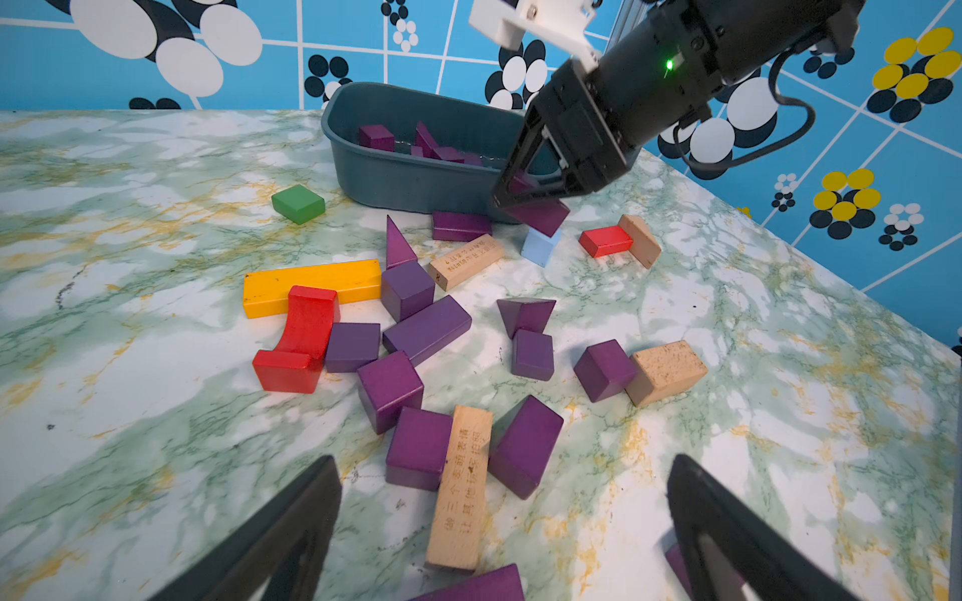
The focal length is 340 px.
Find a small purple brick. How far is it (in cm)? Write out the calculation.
Position in the image: (422, 432)
Opposite edges: (390, 443), (446, 455)
Apparent size = sqrt((446 - 390)^2 + (455 - 443)^2) = 57 px
Physical size: about 3.0 cm
Distance from the camera = focal length * physical size / apparent size = 340 * 3.0 / 57 = 17.9 cm
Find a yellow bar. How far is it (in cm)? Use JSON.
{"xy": [352, 278], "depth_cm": 26.1}
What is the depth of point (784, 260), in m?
0.502
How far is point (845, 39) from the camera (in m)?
0.155
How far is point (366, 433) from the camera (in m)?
0.202
